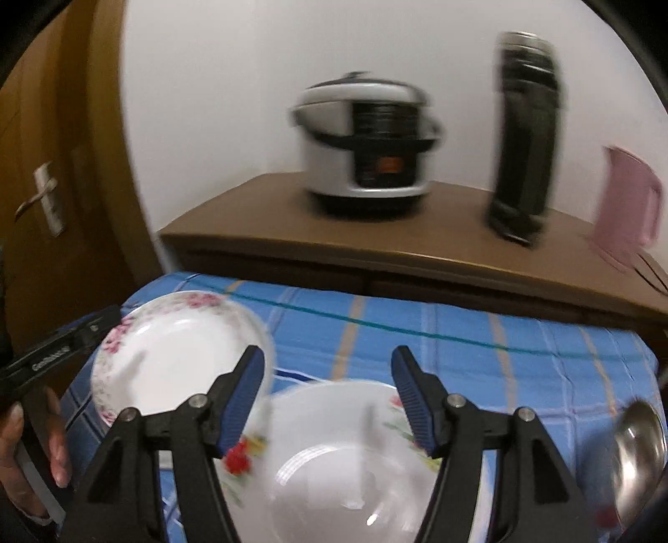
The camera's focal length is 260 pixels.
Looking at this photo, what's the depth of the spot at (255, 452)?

Roughly 141 mm

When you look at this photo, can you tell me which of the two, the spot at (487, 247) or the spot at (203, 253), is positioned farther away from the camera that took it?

The spot at (203, 253)

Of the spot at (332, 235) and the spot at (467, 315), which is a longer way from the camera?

The spot at (332, 235)

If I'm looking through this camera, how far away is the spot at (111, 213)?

Roughly 274 mm

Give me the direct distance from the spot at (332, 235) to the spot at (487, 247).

Roughly 221 mm

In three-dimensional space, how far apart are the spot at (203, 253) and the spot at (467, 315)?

Roughly 390 mm

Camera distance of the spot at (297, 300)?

Roughly 303 mm

